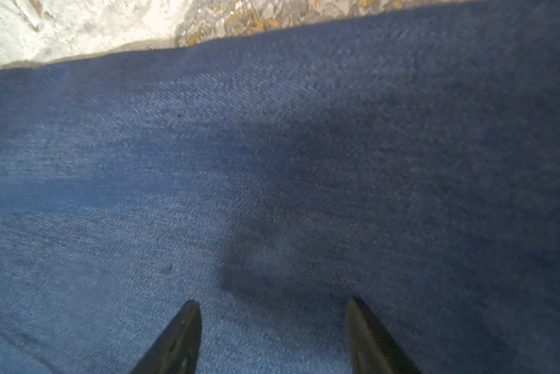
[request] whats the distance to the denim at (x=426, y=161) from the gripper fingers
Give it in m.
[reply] Straight-line range from the fingertips to the denim at (x=426, y=161): 0.072 metres.
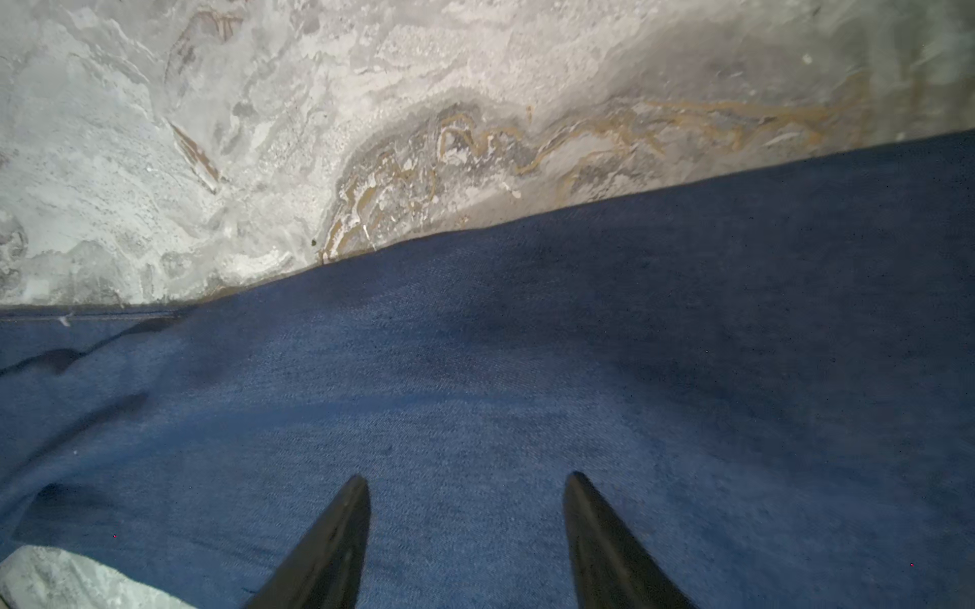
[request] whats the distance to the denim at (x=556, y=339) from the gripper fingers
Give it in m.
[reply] Straight-line range from the fingertips to the denim at (x=556, y=339): 0.071 metres.
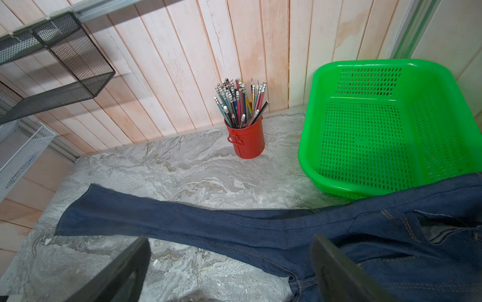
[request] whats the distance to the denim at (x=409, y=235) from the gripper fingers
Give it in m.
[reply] Straight-line range from the fingertips to the denim at (x=409, y=235): 0.309 metres.
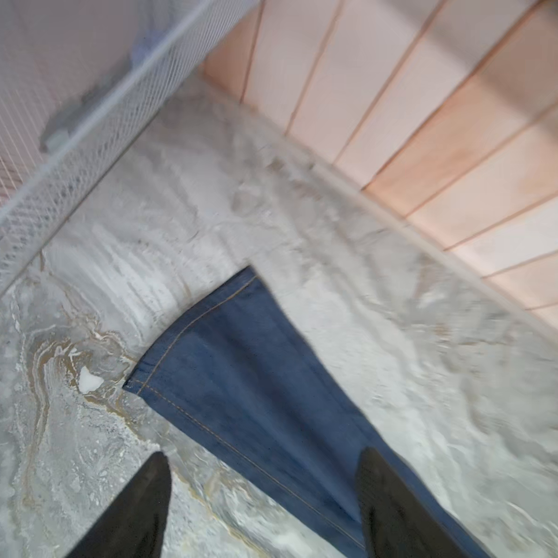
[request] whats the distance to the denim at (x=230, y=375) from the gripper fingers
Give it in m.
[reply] Straight-line range from the fingertips to the denim at (x=230, y=375): 0.193 metres.
